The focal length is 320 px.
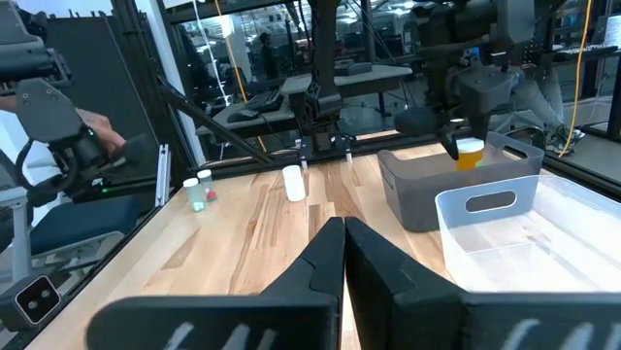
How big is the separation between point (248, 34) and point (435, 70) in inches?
139.68

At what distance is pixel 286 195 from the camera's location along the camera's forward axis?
0.620 m

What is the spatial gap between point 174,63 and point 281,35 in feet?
4.091

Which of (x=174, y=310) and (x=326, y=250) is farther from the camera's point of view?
(x=326, y=250)

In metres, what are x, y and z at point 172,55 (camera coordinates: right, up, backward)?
(-1.623, 1.323, -3.482)

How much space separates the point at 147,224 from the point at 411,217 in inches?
19.26

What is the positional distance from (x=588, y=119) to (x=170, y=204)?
399.5 cm

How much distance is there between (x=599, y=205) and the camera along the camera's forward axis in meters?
0.410

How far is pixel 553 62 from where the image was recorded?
2.174 meters

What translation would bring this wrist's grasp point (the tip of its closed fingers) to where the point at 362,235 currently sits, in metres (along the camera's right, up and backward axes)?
(0.002, 0.001, 0.021)

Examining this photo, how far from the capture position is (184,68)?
3.601 metres

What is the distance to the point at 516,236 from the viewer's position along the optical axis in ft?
1.252

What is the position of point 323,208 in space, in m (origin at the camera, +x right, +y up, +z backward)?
(0.010, -0.058, -0.539)

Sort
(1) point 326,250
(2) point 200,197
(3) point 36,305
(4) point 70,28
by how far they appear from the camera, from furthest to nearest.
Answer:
(4) point 70,28, (2) point 200,197, (3) point 36,305, (1) point 326,250

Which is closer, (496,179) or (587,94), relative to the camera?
(496,179)

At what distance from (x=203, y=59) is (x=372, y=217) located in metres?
3.697

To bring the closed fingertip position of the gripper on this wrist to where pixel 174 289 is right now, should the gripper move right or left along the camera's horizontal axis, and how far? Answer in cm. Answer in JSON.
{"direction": "left", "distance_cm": 19.3}

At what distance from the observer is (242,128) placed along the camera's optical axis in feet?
3.647

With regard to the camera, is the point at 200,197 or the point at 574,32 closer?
the point at 200,197

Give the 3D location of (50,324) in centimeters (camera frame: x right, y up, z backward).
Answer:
(-32.1, -18.0, -37.4)

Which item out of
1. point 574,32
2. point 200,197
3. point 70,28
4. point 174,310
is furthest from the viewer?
point 70,28

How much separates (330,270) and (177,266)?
1.460 ft

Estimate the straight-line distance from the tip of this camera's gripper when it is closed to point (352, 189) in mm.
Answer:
490

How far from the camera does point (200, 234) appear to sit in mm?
527

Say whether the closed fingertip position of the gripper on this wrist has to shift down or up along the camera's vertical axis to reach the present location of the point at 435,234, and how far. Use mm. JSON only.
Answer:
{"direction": "down", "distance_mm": 61}

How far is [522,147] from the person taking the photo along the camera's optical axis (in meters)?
0.444

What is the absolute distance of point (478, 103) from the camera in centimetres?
40.7
